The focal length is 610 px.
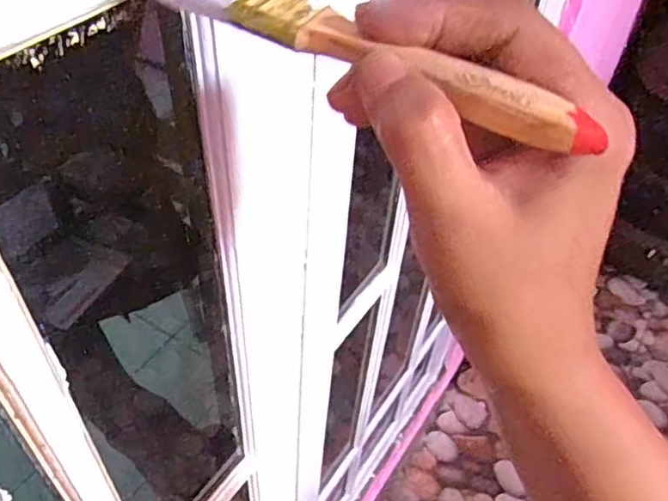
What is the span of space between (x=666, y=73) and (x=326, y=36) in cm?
184.6

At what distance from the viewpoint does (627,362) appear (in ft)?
6.18

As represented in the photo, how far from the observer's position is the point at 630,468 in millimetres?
243

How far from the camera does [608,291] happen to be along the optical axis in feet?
6.35

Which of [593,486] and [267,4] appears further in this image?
[593,486]

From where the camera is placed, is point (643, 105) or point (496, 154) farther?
point (643, 105)

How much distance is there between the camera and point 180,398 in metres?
0.62

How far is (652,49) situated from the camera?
1755 millimetres

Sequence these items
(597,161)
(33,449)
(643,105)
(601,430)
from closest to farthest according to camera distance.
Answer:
(597,161) → (601,430) → (33,449) → (643,105)

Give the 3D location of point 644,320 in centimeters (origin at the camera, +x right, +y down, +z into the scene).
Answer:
(89.6, 20.9, 192.6)

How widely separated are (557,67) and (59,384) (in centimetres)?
25.9

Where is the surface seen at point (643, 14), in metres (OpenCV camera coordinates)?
(0.796, -0.620, 1.728)

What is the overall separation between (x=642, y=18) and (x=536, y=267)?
1.81m

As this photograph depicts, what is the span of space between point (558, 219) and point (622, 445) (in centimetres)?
10.0

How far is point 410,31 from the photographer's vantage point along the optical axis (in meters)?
0.20

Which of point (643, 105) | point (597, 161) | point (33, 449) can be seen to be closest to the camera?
point (597, 161)

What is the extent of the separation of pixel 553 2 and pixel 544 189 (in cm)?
79.8

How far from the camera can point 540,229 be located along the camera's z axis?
0.20 meters

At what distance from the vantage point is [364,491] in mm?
1336

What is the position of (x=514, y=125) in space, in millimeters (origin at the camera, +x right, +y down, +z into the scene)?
(51, -36, 185)

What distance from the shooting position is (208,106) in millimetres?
305

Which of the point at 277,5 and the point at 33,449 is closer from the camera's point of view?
the point at 277,5
